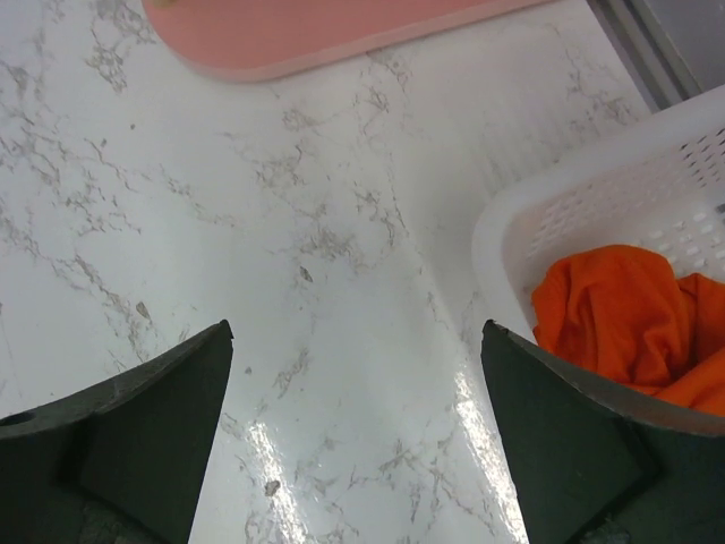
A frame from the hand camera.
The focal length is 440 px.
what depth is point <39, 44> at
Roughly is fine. 15 inches
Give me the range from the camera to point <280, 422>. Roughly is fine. 12 inches
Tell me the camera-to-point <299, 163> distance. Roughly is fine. 13 inches
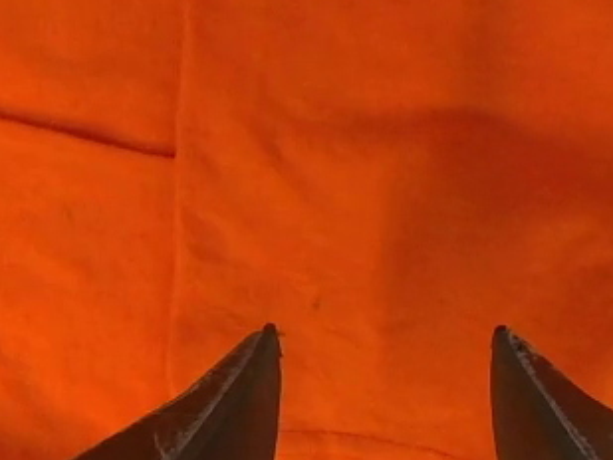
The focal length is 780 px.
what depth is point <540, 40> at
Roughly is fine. 8 inches
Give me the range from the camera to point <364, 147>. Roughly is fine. 8 inches
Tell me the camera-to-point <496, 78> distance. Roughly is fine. 8 inches
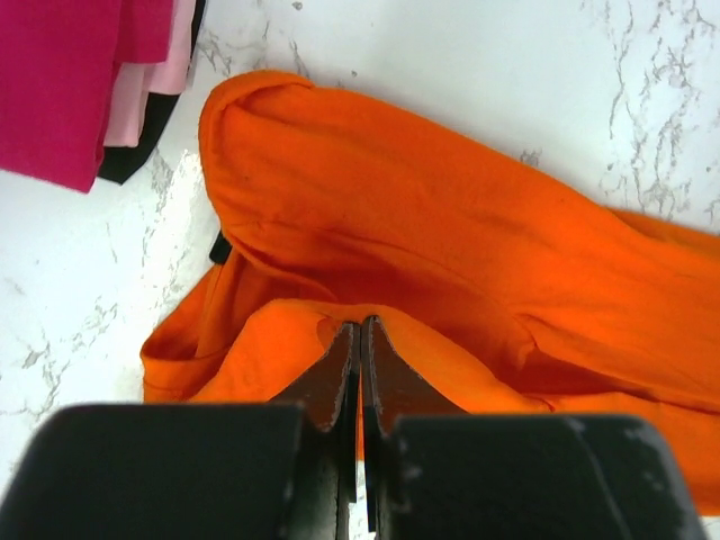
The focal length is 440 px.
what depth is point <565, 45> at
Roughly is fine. 9 inches
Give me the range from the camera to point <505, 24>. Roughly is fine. 9 inches
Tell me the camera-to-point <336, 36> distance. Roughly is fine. 8 inches
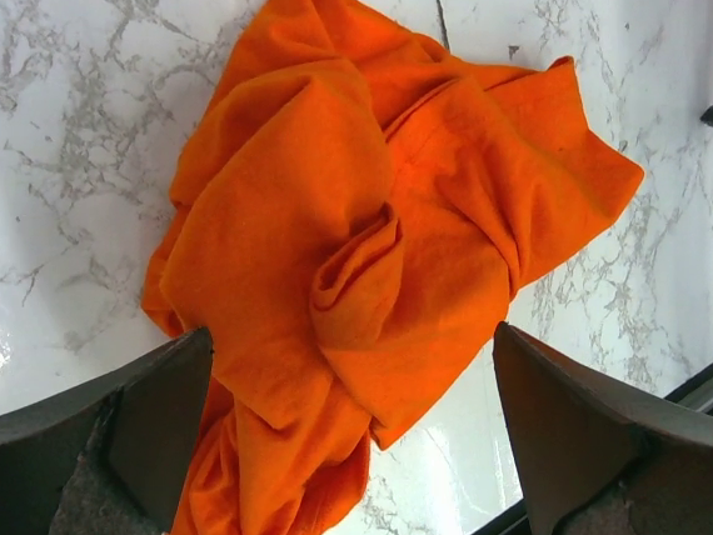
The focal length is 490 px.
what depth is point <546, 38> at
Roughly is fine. 12 inches
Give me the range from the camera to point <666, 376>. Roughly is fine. 17 inches
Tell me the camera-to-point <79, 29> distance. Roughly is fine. 7 inches
